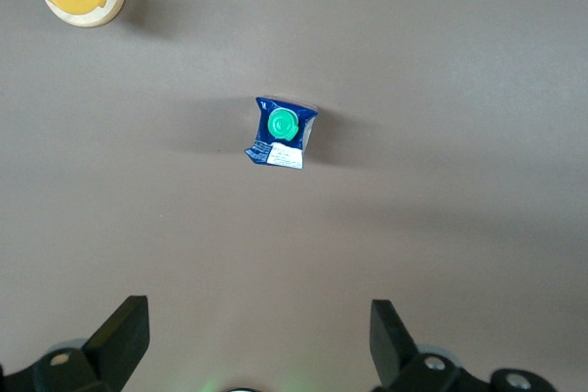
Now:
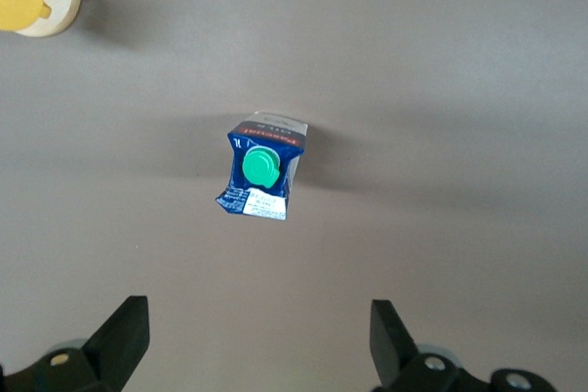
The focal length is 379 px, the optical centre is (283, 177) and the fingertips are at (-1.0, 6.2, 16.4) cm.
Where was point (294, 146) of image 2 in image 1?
[309, 109]
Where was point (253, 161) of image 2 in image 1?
[276, 119]
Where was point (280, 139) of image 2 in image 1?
[298, 105]
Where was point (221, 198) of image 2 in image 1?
[250, 149]
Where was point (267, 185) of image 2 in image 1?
[288, 138]
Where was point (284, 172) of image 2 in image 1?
[302, 128]
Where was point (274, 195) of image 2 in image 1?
[293, 147]
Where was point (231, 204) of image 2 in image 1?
[257, 155]
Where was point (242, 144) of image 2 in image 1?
[267, 106]
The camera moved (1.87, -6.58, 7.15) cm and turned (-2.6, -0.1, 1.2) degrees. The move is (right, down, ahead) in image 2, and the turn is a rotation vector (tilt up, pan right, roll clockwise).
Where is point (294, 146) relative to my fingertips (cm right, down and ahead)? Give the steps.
In image 1: (309, 109)
Lens distortion: small
With the camera's turn undone = (309, 109) rotated by (2.6, 0.1, -1.2) degrees = (308, 91)
Parallax in y = 91 − 146 = -55 px
Pixels from centre = 91 − 177 = -86 px
Depth = (focal length × move down − pixels from centre × move ahead) ÷ parallax = (379 × (-6.58) − (-86) × 7.15) ÷ (-55) = (-2493.82 − (-614.9)) ÷ (-55) = -1878.92 ÷ (-55) = 34.2 cm
Right of the camera = (x − centre x) × depth ÷ focal length = (294 − 283) × 34.2 ÷ 379 = 1.0 cm
Down from the camera = (y − centre y) × depth ÷ focal length = (146 − 177) × 34.2 ÷ 379 = -2.8 cm
Offset = (right, down, depth) − fingertips = (1.0, -2.8, 34.2) − (-1.0, 6.2, 16.4) = (2.0, -9.0, 17.8) cm
Between the fingers? no
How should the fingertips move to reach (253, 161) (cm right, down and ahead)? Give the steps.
In image 1: (276, 119)
Lens distortion: small
With the camera's turn undone = (276, 119) rotated by (2.6, 0.1, -1.2) degrees = (275, 101)
Parallax in y = 101 − 161 = -60 px
Pixels from centre = 101 − 177 = -76 px
Depth = (focal length × move down − pixels from centre × move ahead) ÷ parallax = (379 × (-6.58) − (-76) × 7.15) ÷ (-60) = (-2493.82 − (-543.4)) ÷ (-60) = -1950.42 ÷ (-60) = 32.5 cm
Right of the camera = (x − centre x) × depth ÷ focal length = (253 − 283) × 32.5 ÷ 379 = -2.6 cm
Down from the camera = (y − centre y) × depth ÷ focal length = (161 − 177) × 32.5 ÷ 379 = -1.4 cm
Offset = (right, down, depth) − fingertips = (-2.6, -1.4, 32.5) − (-1.0, 6.2, 16.4) = (-1.6, -7.6, 16.1) cm
Between the fingers? no
